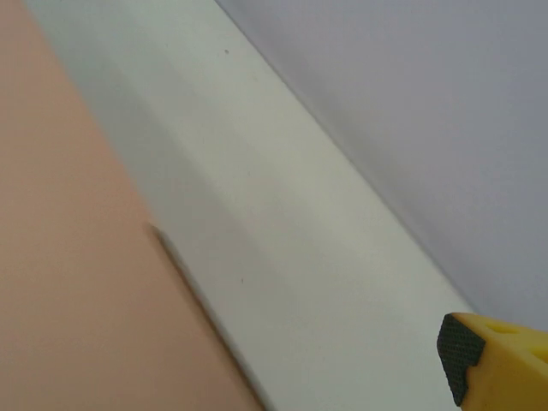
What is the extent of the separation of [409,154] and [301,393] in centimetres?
30.2

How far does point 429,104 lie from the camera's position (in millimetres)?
377

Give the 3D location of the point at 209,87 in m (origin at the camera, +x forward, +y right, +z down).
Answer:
(0.341, -0.068, -0.120)

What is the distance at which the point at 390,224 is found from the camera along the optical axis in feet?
1.397

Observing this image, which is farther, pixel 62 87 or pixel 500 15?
pixel 500 15

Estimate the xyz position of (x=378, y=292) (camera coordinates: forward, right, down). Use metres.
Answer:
(0.354, 0.108, 0.093)

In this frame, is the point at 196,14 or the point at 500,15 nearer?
the point at 500,15

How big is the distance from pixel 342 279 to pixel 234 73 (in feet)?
0.834

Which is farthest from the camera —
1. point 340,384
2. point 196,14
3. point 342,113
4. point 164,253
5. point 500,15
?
point 342,113

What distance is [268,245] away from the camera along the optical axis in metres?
0.296

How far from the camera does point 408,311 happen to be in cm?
37.0

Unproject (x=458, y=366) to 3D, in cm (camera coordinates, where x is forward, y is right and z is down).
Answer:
(8.8, 4.8, 4.3)

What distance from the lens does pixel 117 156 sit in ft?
0.819

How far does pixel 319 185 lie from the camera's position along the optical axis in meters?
0.376

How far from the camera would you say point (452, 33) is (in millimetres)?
336

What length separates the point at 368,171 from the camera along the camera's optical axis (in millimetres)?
456

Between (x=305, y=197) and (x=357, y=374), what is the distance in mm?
173

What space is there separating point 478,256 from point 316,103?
0.963 feet

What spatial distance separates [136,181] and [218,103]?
0.436 feet

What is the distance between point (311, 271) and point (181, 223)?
0.422ft

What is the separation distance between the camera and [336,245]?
1.141 ft

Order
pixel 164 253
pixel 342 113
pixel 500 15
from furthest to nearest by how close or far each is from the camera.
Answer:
pixel 342 113, pixel 500 15, pixel 164 253

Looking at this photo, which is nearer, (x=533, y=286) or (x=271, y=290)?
(x=271, y=290)
